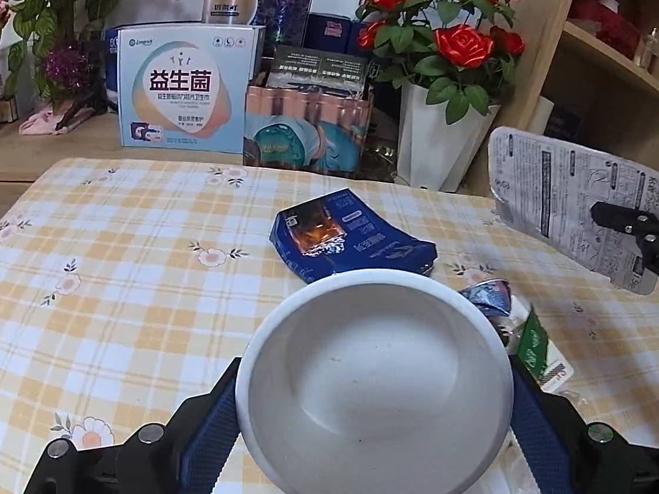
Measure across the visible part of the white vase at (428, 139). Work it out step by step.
True span ~ 14.0 cm
Edge pixels: (399, 132), (476, 152)
Span in pixels = sqrt((476 - 399)**2 + (152 - 132)**2) = 80 px
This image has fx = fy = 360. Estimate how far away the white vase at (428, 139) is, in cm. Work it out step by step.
Depth = focal length * true span / span in pixels = 360 * 14.0 / 80 = 63.0 cm
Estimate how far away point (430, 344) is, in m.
0.127
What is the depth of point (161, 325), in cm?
28.0
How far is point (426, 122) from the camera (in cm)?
56.0
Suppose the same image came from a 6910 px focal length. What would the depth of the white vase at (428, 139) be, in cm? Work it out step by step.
Depth = focal length * true span / span in pixels = 6910 * 14.0 / 80 = 1209.2 cm
